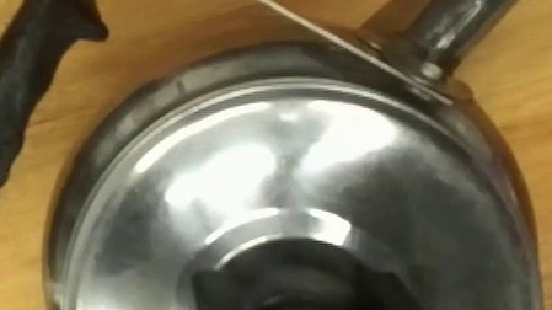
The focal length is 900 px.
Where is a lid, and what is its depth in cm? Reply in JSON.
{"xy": [289, 155], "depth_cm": 17.3}
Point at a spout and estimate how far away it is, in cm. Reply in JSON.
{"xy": [448, 7], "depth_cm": 17.4}
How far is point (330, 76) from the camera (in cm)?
17.3
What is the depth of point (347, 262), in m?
0.171
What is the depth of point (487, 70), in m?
0.243
